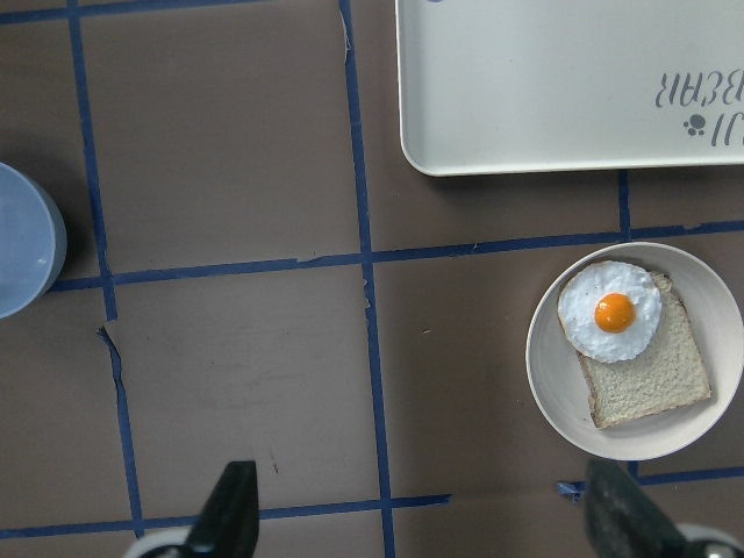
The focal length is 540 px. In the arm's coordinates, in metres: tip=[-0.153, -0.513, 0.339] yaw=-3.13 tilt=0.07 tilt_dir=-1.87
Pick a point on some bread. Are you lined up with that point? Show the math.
Bread: at (665, 378)
Spot straight below the gripper: (384, 324)
Offset right in the image ~ 0.253 m
Offset up in the image ~ -0.054 m
Image right, in the arm's axes = (cos(yaw), sin(yaw)) = (cos(-3.13), sin(-3.13)) = (-1.000, -0.012)
Image up, in the arm's axes = (-sin(yaw), cos(yaw)) = (0.012, -1.000)
Move = offset right * image right + offset up * image up = 0.253 * (-1.000, -0.012) + (-0.054) * (0.012, -1.000) = (-0.254, 0.051) m
Target = tip + move = (-0.153, -0.513) + (-0.254, 0.051) = (-0.407, -0.462) m
Distance to move = sqrt((-0.254)**2 + 0.051**2) = 0.259 m
Lined up (within 0.02 m)? 0.259 >= 0.02, so no
